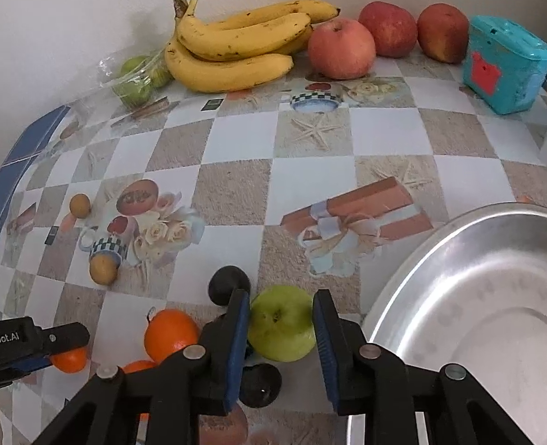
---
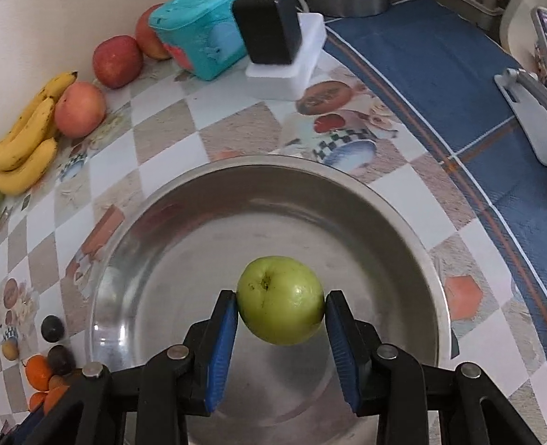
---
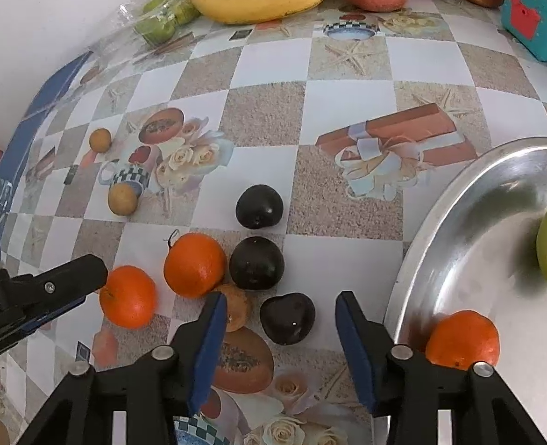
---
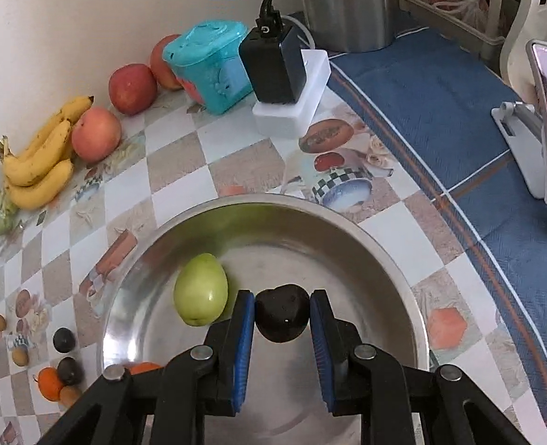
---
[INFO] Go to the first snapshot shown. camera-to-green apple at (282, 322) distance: 11.6 centimeters.
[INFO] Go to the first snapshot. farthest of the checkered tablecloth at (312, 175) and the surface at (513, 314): The checkered tablecloth at (312, 175).
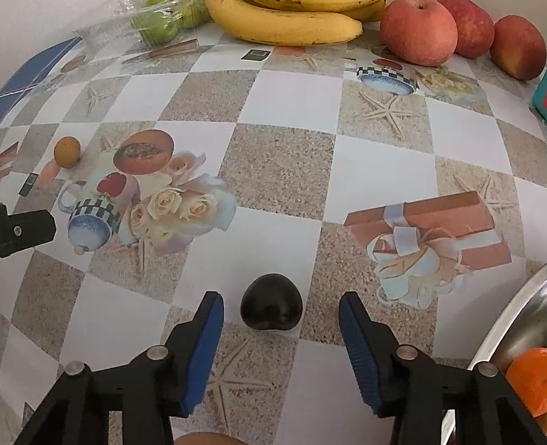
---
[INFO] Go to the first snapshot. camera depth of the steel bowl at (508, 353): 11.8 centimeters.
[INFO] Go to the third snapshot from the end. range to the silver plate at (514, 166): 10.9 centimeters.
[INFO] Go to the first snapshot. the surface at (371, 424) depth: 5.3 centimeters.
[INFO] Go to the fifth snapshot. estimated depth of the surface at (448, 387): 6.1 centimeters.
